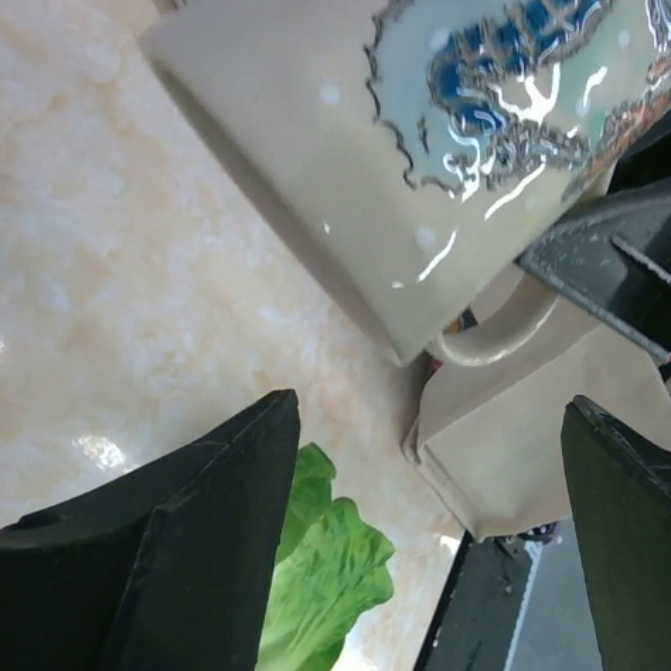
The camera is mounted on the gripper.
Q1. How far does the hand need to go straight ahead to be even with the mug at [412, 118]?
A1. About 1.0 inches.

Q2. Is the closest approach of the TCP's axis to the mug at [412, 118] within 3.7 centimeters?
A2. No.

